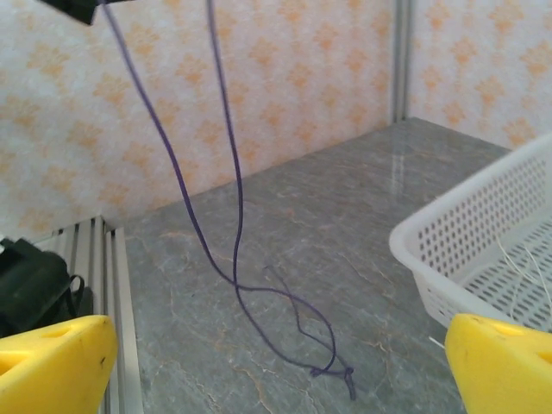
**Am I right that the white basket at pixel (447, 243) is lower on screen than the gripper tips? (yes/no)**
No.

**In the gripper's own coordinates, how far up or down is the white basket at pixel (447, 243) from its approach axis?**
12.9 centimetres down.

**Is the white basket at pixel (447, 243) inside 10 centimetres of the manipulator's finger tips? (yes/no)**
No.

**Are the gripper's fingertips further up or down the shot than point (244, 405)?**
Up.

